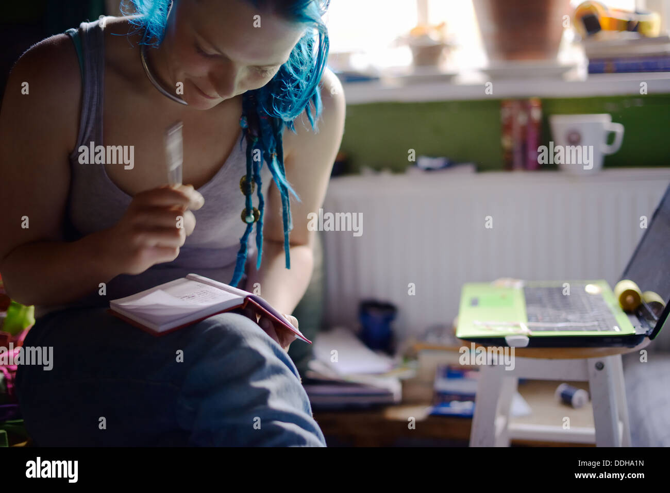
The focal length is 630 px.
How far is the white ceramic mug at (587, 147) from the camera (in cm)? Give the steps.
Edges: (551, 131), (624, 131)
True span ≈ 17.8 cm
Span in pixels = 624 - 551 = 73 px
Distance = focal length × true span / span in pixels = 630 × 17.8 / 73 = 153.6 cm
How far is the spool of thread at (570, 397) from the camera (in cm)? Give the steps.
Edges: (555, 390), (588, 402)
True span ≈ 7.6 cm
Span in pixels = √((588 - 555)² + (402 - 390)²) = 35 px
Distance = focal length × true span / span in pixels = 630 × 7.6 / 35 = 136.8 cm
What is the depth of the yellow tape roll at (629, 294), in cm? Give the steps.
Edges: (627, 279), (627, 313)
True span ≈ 5.2 cm
Span in pixels = 313 - 279 = 34 px
Distance = focal length × true span / span in pixels = 630 × 5.2 / 34 = 96.4 cm
